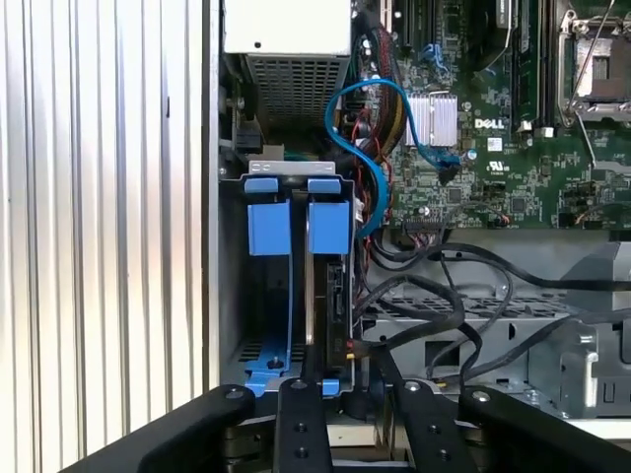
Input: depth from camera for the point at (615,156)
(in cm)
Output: 34.8 centimetres
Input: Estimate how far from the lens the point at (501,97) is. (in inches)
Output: 13.4 inches
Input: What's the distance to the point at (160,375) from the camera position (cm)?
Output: 35.0 centimetres
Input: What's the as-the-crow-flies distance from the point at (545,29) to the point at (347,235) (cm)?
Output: 29.0 centimetres
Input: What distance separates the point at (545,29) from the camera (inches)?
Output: 13.2 inches
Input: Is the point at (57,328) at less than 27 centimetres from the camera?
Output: nope
